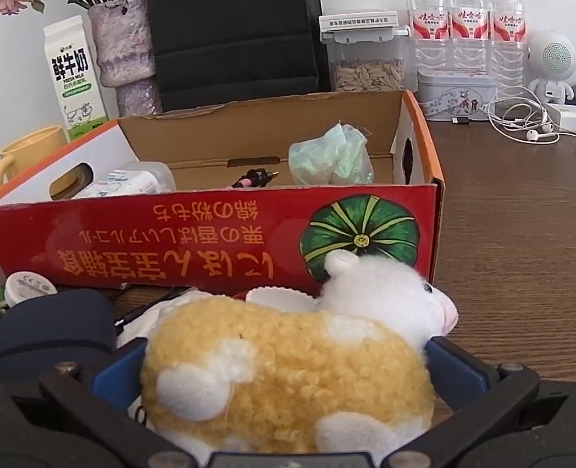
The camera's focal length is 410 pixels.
Input: From the camera, how far is the yellow-and-white plush animal at (291, 376) (meters)? Reply in plain English.
Output: Looks like 0.103 m.
Input: Compare pixel (74, 409) with pixel (90, 60): which one is closer to the camera? Reply in plain English.
Output: Pixel (74, 409) is closer to the camera.
Input: From the camera's point of view, is pixel (396, 188) or pixel (280, 257) farther away? Reply in plain English.
Output: Pixel (280, 257) sits farther back.
Input: Give me the depth of pixel (68, 8). [meters] Reply in plain English.
Output: That's 0.666 m.
Input: Please determine whether pixel (427, 296) is closer to the camera than pixel (515, 102). (yes/no)
Output: Yes
